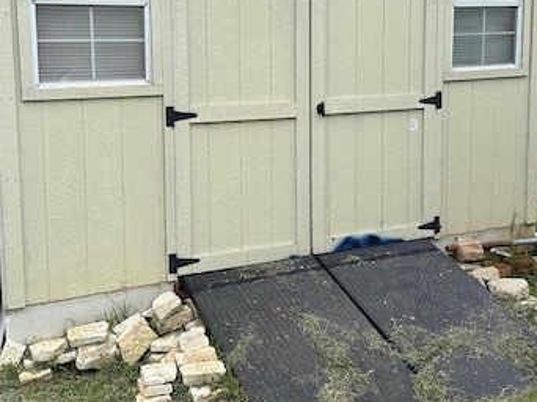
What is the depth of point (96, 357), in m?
3.209
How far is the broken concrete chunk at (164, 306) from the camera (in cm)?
345.6
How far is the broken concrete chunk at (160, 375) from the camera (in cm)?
301.0
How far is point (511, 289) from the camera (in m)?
3.894
